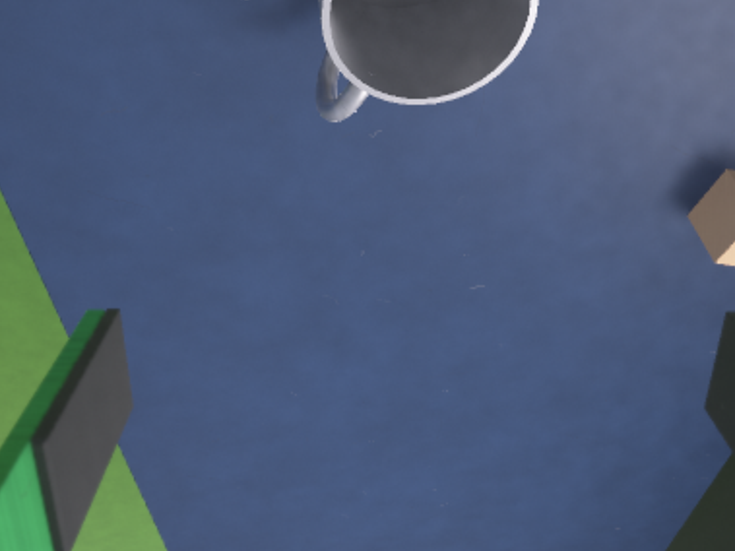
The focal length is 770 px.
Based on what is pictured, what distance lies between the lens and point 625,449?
76.3cm

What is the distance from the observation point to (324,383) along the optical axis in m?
0.615

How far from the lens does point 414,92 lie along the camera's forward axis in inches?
12.56

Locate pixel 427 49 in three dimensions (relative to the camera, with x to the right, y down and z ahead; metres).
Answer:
(0.027, -0.102, 0.339)

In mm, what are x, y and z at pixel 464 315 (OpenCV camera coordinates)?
(72, 29, 568)

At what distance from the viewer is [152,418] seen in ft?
2.050

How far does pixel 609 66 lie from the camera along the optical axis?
0.411 meters

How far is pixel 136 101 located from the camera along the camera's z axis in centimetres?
39.4

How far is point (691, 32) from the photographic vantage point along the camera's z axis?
39.9 cm

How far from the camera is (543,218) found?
49.8 centimetres

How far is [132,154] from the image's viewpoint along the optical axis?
420 mm
